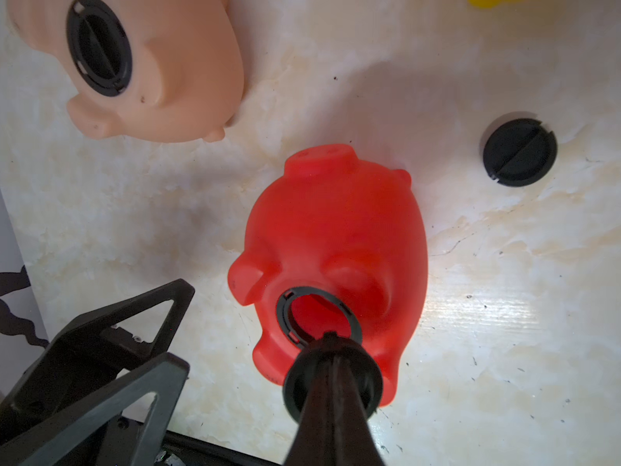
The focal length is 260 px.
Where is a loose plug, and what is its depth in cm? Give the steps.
Location: (519, 152)
Edge pixels: (494, 131), (544, 175)
Apparent span = sqrt((544 - 494)**2 + (175 - 131)**2) = 67 px
Physical span ~ 3.8 cm
Distance = focal length * physical span / apparent span = 260 * 3.8 / 67 = 14.7 cm
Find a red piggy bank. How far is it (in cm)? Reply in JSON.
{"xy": [333, 225], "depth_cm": 11.1}
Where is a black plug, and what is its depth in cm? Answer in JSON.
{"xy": [298, 389], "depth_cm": 9.0}
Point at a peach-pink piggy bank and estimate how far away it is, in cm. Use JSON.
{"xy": [179, 81], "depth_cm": 14.3}
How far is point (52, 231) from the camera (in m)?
0.366
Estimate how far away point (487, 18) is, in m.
0.158
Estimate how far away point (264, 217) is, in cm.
12.3
